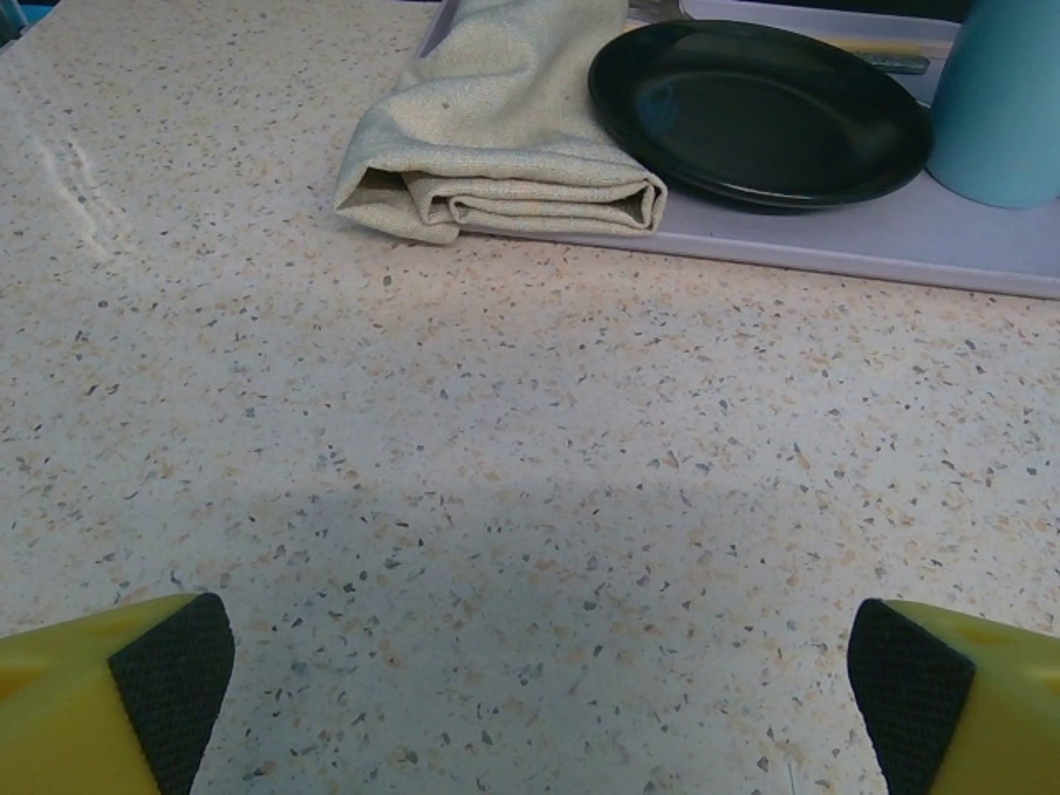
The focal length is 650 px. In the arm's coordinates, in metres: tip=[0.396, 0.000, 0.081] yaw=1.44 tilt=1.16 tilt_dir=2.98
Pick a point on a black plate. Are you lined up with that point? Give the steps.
Black plate: pixel (756, 115)
Spot straight below the gripper: (522, 739)
Error right in the image ≈ 0.103 m
Error up in the image ≈ 0.258 m
Image right, in the arm's axes = (cos(yaw), sin(yaw)) = (cos(1.44), sin(1.44)) = (0.130, 0.991)
Image up, in the arm's axes = (-sin(yaw), cos(yaw)) = (-0.991, 0.130)
Move = error right × image right + error up × image up = 0.103 × (0.130, 0.991) + 0.258 × (-0.991, 0.130) = (-0.242, 0.136) m
Target = tip + move = (0.396, 0.000) + (-0.242, 0.136) = (0.154, 0.136) m
Distance to move = √((-0.242)² + 0.136²) = 0.278 m
Lined up (within 0.02 m)? 0.278 ≥ 0.02, so no
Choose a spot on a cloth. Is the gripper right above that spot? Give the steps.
Cloth: pixel (550, 178)
Spot straight below the gripper: (522, 739)
Error right in the image ≈ 0.006 m
Error up in the image ≈ 0.163 m
Image right, in the arm's axes = (cos(yaw), sin(yaw)) = (cos(1.44), sin(1.44)) = (0.130, 0.991)
Image up, in the arm's axes = (-sin(yaw), cos(yaw)) = (-0.991, 0.130)
Move = error right × image right + error up × image up = 0.006 × (0.130, 0.991) + 0.163 × (-0.991, 0.130) = (-0.161, 0.027) m
Target = tip + move = (0.396, 0.000) + (-0.161, 0.027) = (0.235, 0.027) m
Distance to move = √((-0.161)² + 0.027²) = 0.163 m
Lined up (within 0.02 m)? 0.163 ≥ 0.02, so no
